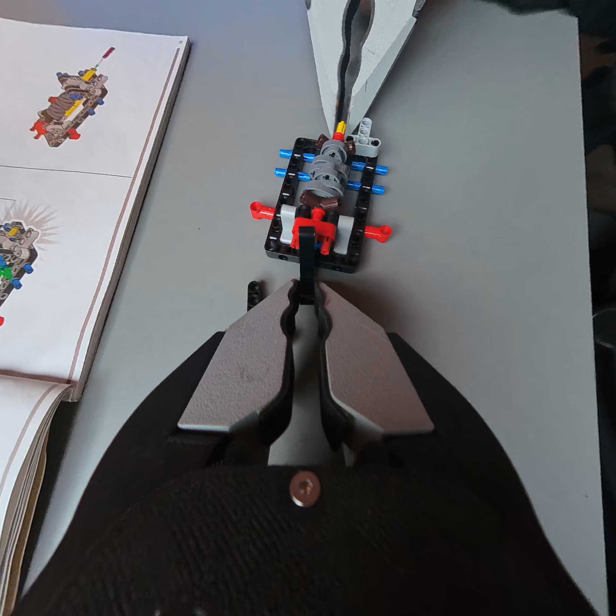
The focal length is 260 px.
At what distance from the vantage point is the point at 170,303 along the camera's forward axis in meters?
0.154

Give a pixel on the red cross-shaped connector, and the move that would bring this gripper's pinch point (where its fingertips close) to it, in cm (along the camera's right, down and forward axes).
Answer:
(326, 228), offset (1.0, -2.6, -1.7)

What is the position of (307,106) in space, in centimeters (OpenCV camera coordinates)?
(0.0, -14.9, 19.1)

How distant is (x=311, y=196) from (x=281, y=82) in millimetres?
126

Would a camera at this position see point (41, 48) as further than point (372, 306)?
Yes

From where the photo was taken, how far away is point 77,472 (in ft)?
0.432

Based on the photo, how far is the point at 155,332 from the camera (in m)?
0.150

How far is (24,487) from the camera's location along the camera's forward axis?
118mm

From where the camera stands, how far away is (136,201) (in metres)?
0.166

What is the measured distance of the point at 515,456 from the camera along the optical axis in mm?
132

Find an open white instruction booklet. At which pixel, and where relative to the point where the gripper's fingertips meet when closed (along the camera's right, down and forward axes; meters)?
[83, 200], offset (-0.144, -0.055, 0.014)

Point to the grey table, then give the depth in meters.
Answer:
[466, 233], 0.164 meters

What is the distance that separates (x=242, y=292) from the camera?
0.156 meters

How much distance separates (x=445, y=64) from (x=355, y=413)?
0.887 feet

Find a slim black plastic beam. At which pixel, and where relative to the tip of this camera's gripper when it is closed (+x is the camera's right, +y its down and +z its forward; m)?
[306,253], offset (0.000, -0.011, -0.027)

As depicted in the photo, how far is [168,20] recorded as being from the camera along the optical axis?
213mm

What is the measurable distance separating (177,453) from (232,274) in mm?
114

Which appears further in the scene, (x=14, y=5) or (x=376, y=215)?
(x=14, y=5)

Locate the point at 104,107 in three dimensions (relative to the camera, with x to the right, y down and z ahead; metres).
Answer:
(-0.146, -0.144, 0.186)

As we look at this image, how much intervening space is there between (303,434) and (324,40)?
8.80 inches
